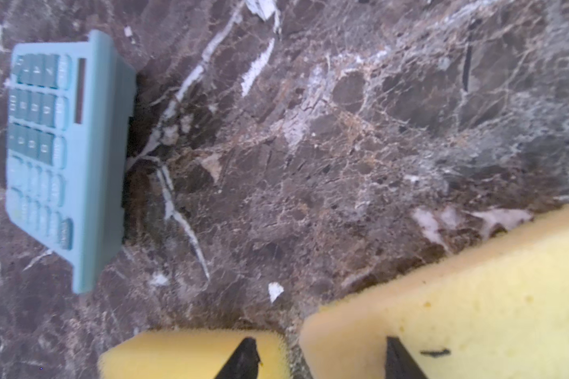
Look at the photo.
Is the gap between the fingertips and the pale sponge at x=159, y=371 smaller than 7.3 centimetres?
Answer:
No
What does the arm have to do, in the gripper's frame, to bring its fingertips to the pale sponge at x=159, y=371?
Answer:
8.3 centimetres left, then 4.9 centimetres down, then 2.5 centimetres forward
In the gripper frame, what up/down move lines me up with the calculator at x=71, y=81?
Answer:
7.5 centimetres up
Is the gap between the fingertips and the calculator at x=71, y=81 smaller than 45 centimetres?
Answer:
Yes
